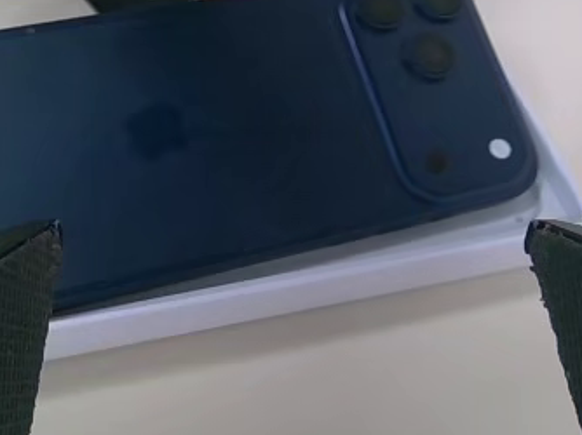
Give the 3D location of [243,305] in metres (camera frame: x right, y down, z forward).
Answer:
(-0.012, 0.022, 0.174)

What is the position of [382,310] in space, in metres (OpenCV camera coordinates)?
(0.023, 0.024, 0.179)

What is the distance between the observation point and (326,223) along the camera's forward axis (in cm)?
18.0

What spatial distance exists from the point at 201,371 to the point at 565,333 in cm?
9.3

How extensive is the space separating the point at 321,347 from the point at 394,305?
0.023 meters

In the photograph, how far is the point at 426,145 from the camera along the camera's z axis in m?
0.190

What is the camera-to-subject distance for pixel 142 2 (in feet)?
0.661

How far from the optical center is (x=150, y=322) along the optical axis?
0.548 feet

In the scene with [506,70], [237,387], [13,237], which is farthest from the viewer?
[506,70]

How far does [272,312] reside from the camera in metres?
0.175

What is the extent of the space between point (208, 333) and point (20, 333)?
9.0 cm

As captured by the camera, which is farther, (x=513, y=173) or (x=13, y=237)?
(x=513, y=173)

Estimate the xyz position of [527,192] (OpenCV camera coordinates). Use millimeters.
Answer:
(66, -7, 200)

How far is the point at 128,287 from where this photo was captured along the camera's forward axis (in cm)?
16.6

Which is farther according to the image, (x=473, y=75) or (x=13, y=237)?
(x=473, y=75)

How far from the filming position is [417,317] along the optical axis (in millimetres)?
179

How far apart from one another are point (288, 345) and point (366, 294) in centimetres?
2.5

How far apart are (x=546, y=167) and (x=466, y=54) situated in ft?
0.134

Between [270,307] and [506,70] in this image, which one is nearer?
[270,307]

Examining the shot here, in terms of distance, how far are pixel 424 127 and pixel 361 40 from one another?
31 millimetres

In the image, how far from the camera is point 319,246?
0.180 meters

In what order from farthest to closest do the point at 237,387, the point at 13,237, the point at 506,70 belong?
the point at 506,70, the point at 237,387, the point at 13,237

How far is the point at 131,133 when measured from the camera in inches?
6.92
